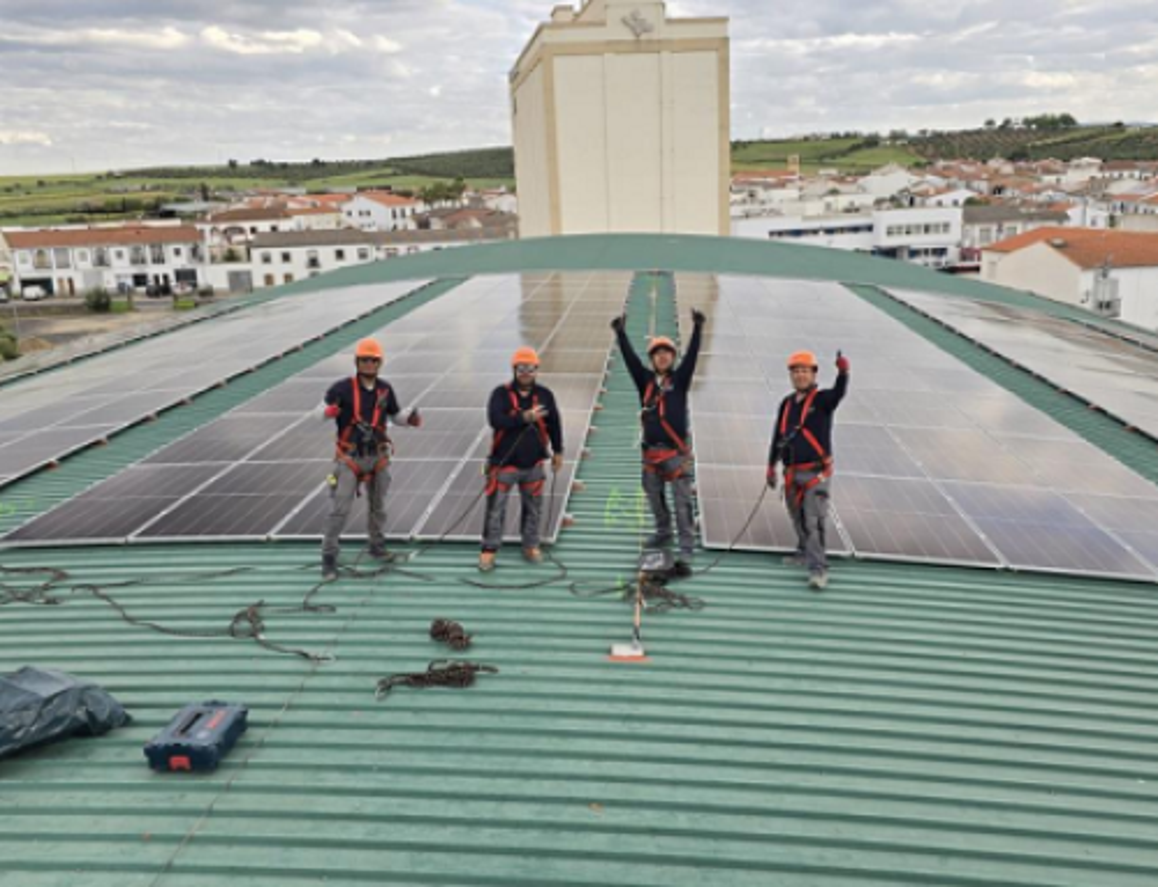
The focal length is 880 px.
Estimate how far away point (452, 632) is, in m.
7.309
